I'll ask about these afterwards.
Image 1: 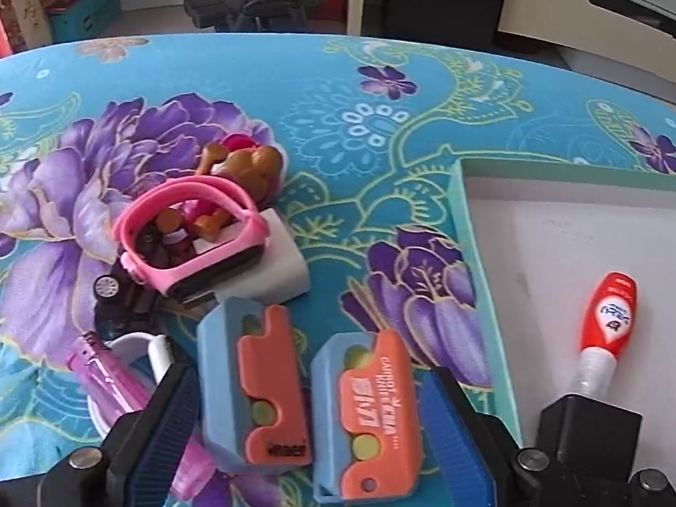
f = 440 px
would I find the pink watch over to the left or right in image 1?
left

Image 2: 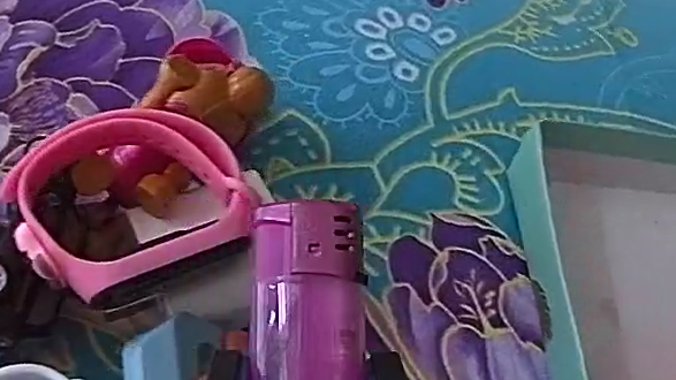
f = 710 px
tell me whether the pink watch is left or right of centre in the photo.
left

